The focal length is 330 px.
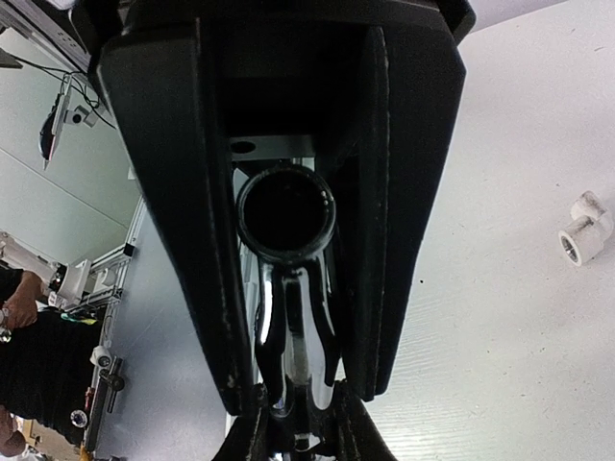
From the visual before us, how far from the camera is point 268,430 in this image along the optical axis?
2.78 inches

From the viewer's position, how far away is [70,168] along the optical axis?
4.664 ft

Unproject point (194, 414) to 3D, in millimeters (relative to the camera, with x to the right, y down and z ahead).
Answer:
(-153, 265, 412)

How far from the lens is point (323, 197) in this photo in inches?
2.65

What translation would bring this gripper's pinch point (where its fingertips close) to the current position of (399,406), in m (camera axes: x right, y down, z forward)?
(0.092, 0.116, 0.183)

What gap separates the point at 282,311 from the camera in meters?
0.07

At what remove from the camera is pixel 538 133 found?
1.017ft

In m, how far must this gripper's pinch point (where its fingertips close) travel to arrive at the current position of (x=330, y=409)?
0.03

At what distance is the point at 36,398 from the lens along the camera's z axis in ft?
2.16

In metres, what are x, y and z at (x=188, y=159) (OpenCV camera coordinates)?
(-0.018, -0.012, 0.052)

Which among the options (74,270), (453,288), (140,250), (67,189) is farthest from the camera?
(67,189)

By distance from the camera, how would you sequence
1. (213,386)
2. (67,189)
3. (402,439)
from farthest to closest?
1. (67,189)
2. (213,386)
3. (402,439)

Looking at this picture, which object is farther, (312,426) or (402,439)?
(402,439)

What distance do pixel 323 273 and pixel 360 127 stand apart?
31 millimetres

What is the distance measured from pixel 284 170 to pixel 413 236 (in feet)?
0.10

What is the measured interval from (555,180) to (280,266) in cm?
35.2

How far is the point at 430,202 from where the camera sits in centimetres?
6.1

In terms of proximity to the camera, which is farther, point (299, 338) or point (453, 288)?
point (453, 288)

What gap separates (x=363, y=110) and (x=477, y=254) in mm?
298

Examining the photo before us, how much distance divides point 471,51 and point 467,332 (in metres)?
0.43

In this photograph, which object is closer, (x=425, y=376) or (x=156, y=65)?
(x=156, y=65)

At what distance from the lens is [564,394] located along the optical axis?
0.19m

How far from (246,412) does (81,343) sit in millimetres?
1044

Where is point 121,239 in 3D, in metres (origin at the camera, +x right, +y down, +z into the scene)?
(-1.066, 0.050, 1.780)

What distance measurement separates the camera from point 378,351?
6.6 centimetres

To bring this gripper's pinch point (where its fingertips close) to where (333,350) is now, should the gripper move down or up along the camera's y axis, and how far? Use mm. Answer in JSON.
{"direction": "up", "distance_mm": 24}

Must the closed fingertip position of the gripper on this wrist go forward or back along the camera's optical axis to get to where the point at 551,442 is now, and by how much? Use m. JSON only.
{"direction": "forward", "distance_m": 0.084}
